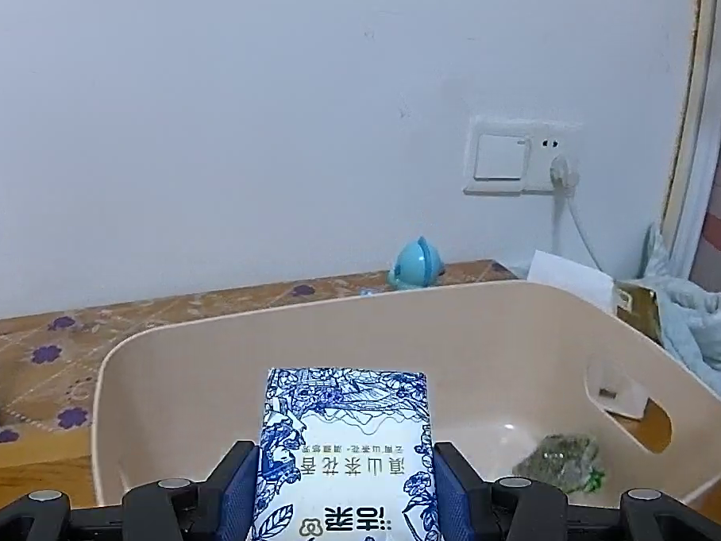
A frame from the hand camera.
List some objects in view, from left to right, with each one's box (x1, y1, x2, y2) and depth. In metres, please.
1. blue toy figurine: [388, 237, 445, 289], 0.575 m
2. white wall socket: [464, 116, 579, 195], 0.673 m
3. white charger plug: [549, 153, 607, 273], 0.699 m

